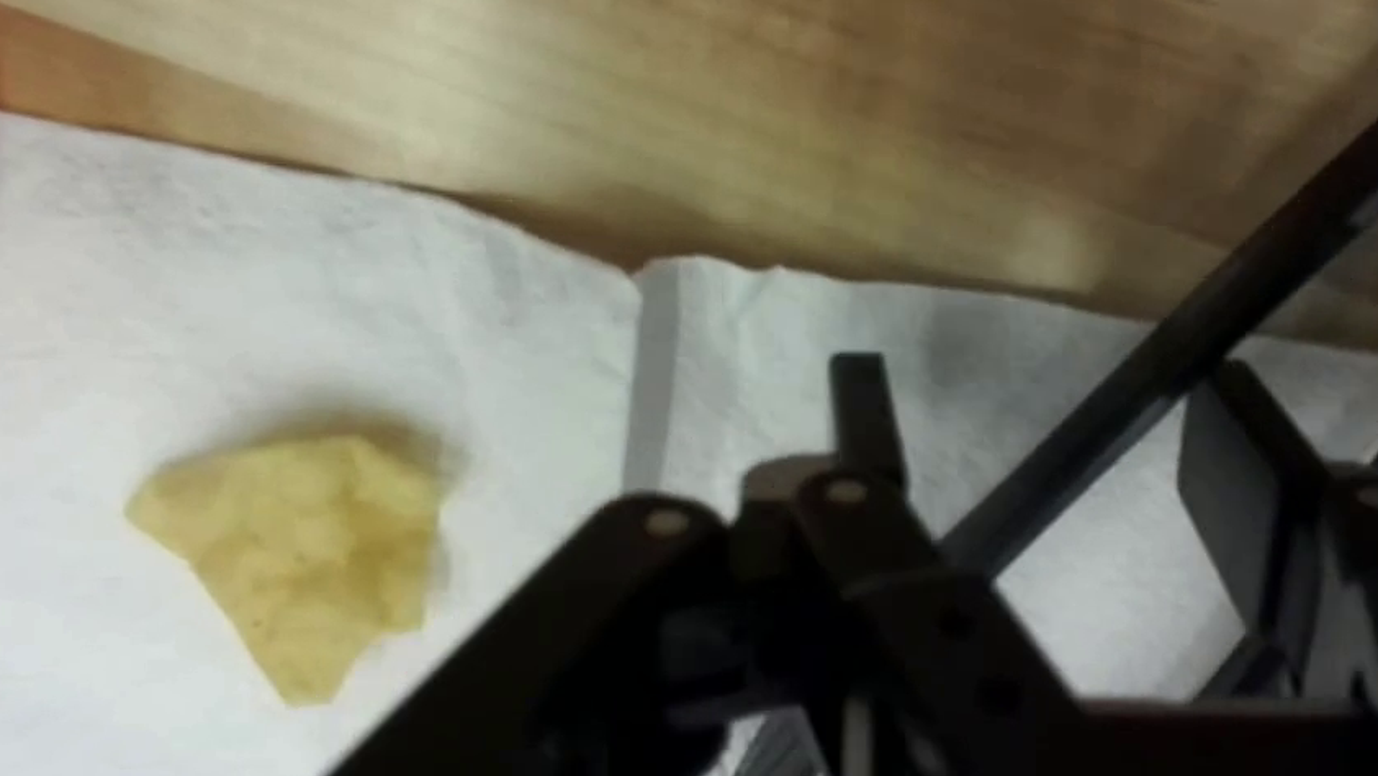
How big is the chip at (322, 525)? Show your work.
Actual span: about 4.1 cm
Opposite edges: (250, 441), (413, 631)
Apparent span = sqrt((413 - 250)^2 + (631 - 441)^2) = 250 px
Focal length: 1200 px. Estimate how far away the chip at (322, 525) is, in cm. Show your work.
Distance from the camera = focal length * actual span / apparent span = 1200 * 4.1 / 250 = 19.7 cm
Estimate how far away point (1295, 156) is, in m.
0.165
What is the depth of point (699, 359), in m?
0.185
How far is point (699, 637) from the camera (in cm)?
11.2
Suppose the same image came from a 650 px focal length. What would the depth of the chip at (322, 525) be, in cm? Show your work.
Distance from the camera = focal length * actual span / apparent span = 650 * 4.1 / 250 = 10.7 cm
